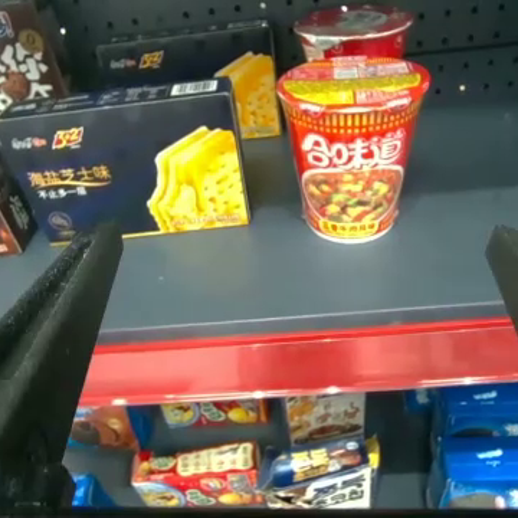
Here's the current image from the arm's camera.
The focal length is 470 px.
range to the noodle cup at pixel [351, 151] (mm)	276
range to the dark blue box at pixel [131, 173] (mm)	320
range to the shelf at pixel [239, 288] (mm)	301
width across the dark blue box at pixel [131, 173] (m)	0.10
